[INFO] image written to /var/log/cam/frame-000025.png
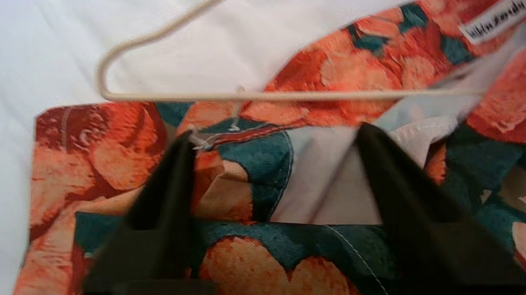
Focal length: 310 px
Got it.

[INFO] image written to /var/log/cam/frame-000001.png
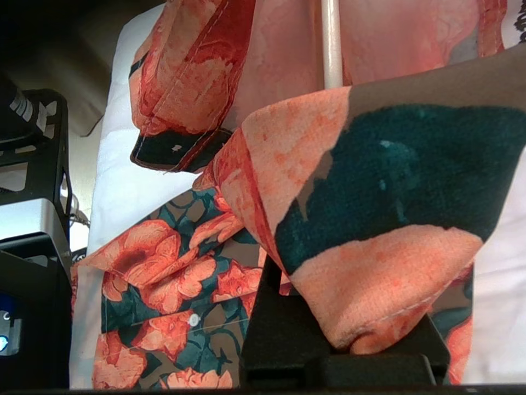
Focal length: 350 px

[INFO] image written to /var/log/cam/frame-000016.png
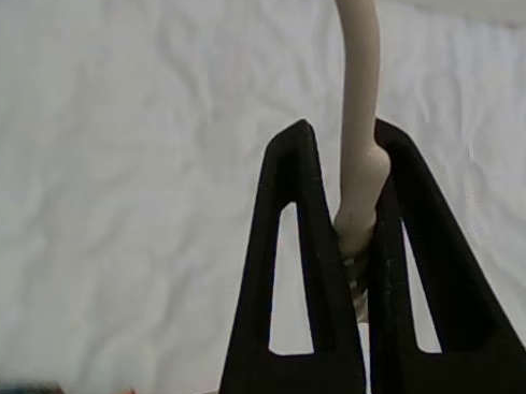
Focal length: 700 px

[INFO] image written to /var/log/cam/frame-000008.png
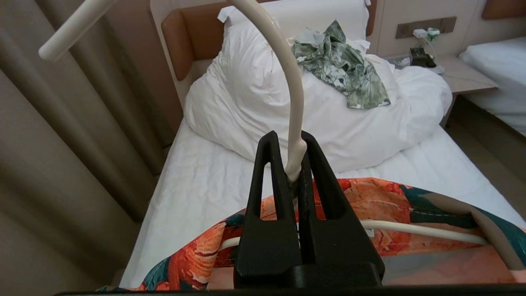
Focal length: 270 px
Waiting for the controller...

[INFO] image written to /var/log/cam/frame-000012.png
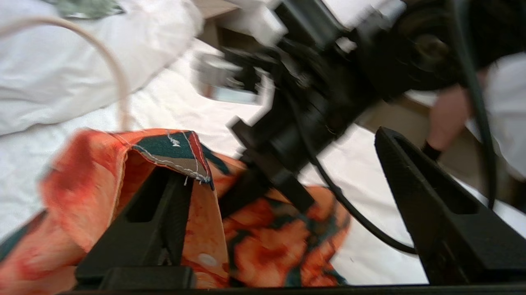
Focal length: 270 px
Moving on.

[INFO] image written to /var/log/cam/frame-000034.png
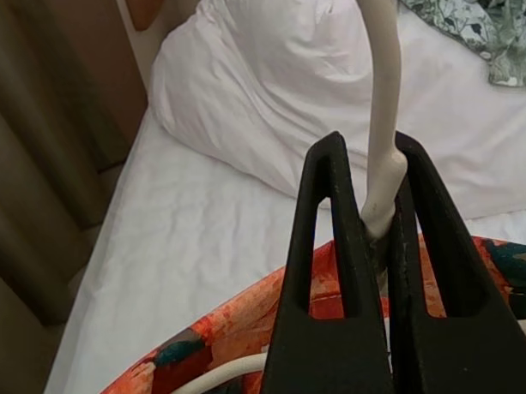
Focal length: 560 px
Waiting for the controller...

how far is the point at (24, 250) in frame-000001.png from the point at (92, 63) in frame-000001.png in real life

851mm

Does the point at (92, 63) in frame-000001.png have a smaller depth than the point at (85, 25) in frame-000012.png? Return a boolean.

False

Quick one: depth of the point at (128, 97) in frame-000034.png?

2063mm

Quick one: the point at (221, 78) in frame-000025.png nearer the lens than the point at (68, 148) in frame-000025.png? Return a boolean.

False

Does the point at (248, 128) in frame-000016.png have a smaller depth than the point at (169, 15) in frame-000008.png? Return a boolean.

True

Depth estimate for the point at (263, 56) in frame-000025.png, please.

182mm

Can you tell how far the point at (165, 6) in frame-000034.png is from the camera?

1632mm

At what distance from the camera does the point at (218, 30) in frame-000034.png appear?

1149mm

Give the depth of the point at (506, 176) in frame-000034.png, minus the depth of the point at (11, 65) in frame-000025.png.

755mm

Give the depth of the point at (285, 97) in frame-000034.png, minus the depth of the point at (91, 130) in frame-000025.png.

889mm

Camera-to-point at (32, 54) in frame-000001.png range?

1066mm

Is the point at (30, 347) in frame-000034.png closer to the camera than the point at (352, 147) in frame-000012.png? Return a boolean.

False

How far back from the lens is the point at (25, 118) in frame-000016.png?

665mm

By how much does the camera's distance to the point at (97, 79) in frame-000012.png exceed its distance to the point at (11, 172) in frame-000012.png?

141mm

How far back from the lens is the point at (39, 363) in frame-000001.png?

412mm

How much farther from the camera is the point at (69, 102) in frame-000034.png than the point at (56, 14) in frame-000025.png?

1859mm

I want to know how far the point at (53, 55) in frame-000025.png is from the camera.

171mm

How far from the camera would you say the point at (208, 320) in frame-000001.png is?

363mm

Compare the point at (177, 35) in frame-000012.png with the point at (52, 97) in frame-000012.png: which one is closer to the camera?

The point at (52, 97) in frame-000012.png

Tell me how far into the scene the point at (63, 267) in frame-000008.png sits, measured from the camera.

1009mm

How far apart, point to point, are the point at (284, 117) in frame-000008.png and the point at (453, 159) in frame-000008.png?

645mm

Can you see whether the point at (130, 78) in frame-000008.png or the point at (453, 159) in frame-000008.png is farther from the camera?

The point at (130, 78) in frame-000008.png

